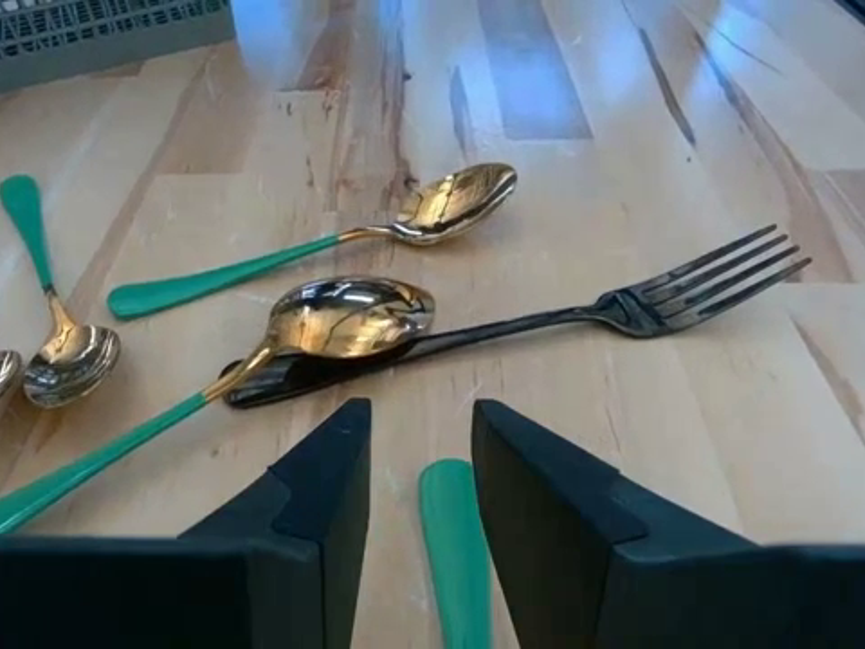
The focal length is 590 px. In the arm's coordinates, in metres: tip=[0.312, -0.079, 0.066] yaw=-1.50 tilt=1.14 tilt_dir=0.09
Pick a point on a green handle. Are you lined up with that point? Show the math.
Green handle: pixel (453, 552)
Where the gripper would land, going straight down: (403, 579)
Offset right in the image ≈ 0.014 m
Offset up in the image ≈ 0.006 m
Image right, in the arm's axes = (cos(yaw), sin(yaw)) = (cos(-1.50), sin(-1.50)) = (0.071, -0.997)
Image up, in the arm's axes = (-sin(yaw), cos(yaw)) = (0.997, 0.071)
Move = offset right * image right + offset up * image up = 0.014 * (0.071, -0.997) + 0.006 * (0.997, 0.071) = (0.007, -0.014) m
Goal = tip + move = (0.312, -0.079) + (0.007, -0.014) = (0.319, -0.093) m
Distance to move = sqrt(0.007^2 + (-0.014)^2) = 0.016 m
Lined up (within 0.02 m)? 0.016 < 0.02, so yes
